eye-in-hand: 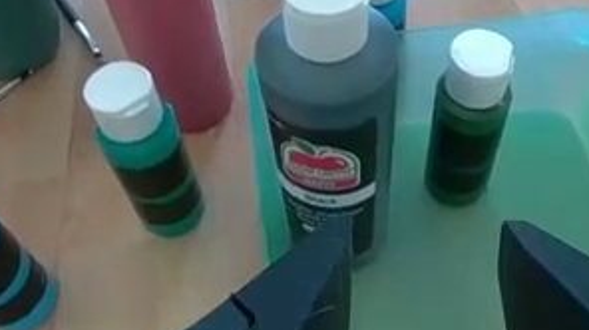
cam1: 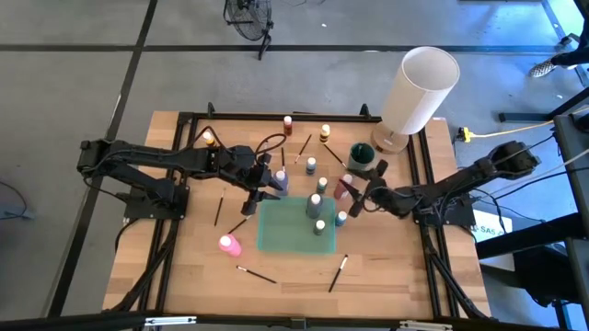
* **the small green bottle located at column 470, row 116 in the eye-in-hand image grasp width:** 3.2 centimetres
